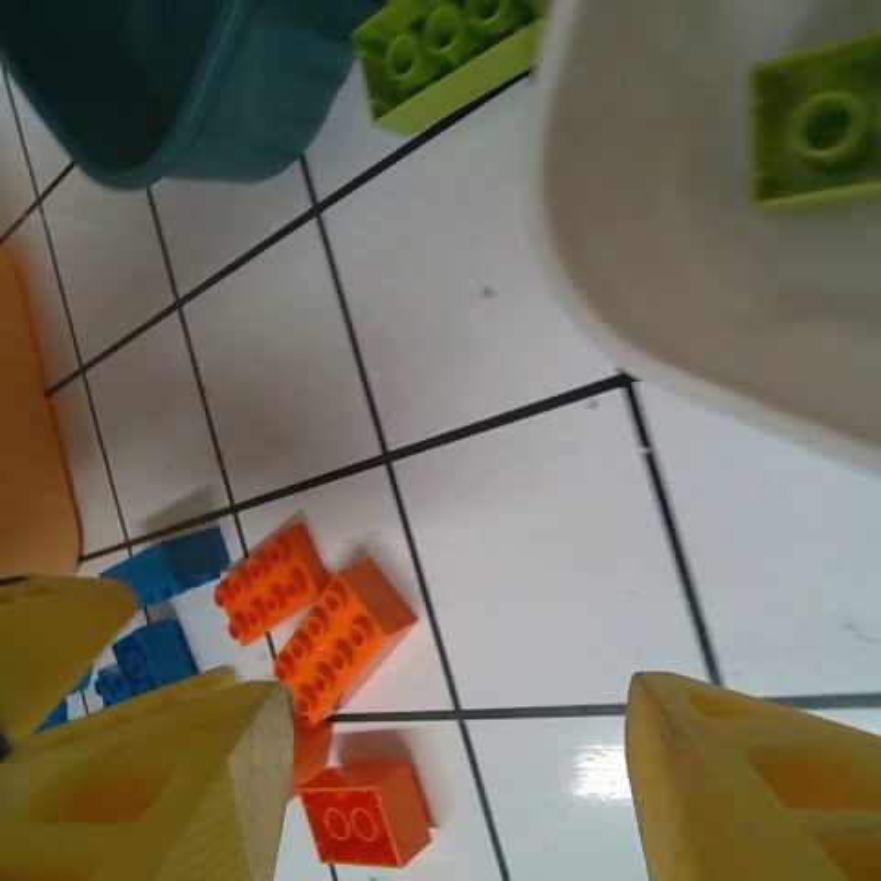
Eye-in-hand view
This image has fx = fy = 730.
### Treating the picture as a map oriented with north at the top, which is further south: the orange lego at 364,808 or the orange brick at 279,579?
The orange lego.

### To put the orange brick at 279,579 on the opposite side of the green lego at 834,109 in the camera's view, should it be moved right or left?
Right.

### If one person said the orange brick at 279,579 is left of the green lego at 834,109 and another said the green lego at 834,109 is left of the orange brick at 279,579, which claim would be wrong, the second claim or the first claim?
The second claim.

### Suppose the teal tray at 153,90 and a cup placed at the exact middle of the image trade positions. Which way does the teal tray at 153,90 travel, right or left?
Right.

